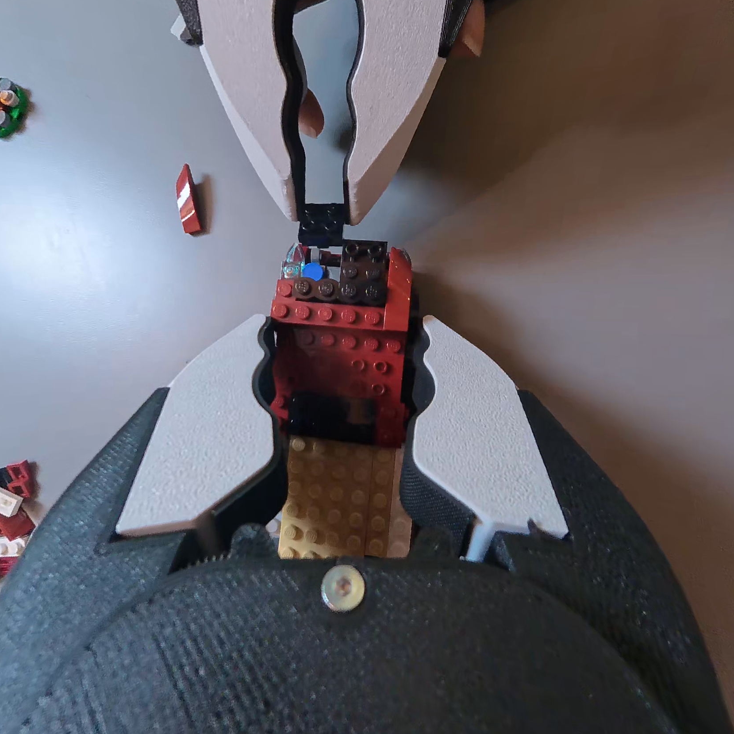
Q: The spot at pixel (497, 501): less than 1 inch from camera? Return a boolean.
A: false
Q: Could you figure out which of the spot at pixel (516, 128) and the spot at pixel (17, 615) is farther away?
A: spot at pixel (516, 128)
Q: Distance of the spot at pixel (670, 369) from the lens in inches? Number only.
A: 6
Q: I want to know how far the spot at pixel (573, 272) is from the camera. Measure in inches. Number only.
A: 6
Q: Let me know the depth of the spot at pixel (559, 446). Measure in inches. Number only.
A: 3
Q: For this image, determine the depth of the spot at pixel (281, 186). Measure in inches. Number only.
A: 5
